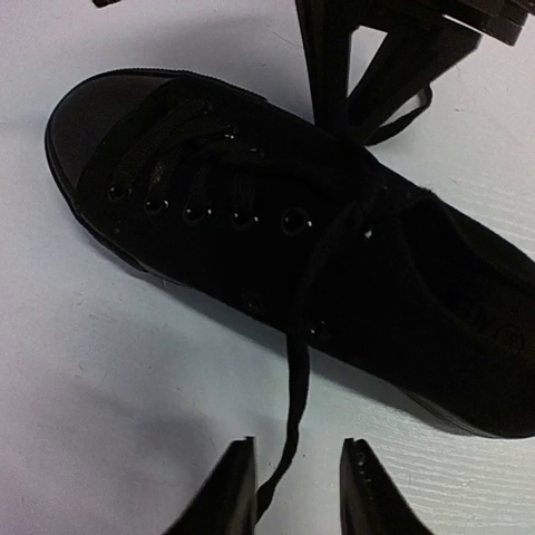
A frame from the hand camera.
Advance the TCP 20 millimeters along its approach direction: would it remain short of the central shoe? Yes.
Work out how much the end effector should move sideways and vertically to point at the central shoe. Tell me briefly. Shift 29 millimeters to the left and 58 millimeters up.
